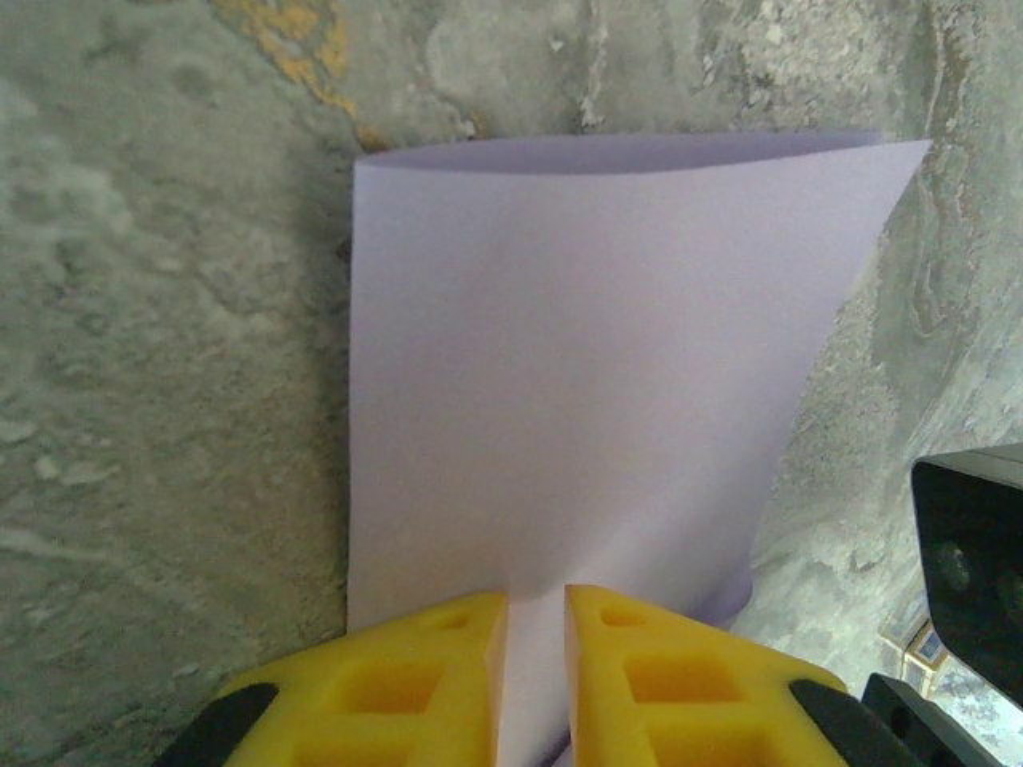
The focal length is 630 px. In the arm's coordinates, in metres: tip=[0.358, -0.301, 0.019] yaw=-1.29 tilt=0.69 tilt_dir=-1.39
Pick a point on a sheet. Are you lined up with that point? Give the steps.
Sheet: at (608, 368)
Spot straight below the gripper: (518, 610)
Gap right in the picture ≈ 0.015 m
Gap up in the picture ≈ 0.037 m
Picture right, in the arm's axes = (cos(yaw), sin(yaw)) = (cos(-1.29), sin(-1.29)) = (0.277, -0.961)
Picture up, in the arm's axes = (-sin(yaw), cos(yaw)) = (0.961, 0.277)
Move = gap right * picture right + gap up * picture up = 0.015 * (0.277, -0.961) + 0.037 * (0.961, 0.277) = (0.040, -0.004) m
Goal = tip + move = (0.358, -0.301) + (0.040, -0.004) = (0.398, -0.305) m
Length of the move = sqrt(0.040^2 + (-0.004)^2) = 0.040 m
Lined up (within 0.02 m)? 0.040 >= 0.02, so no
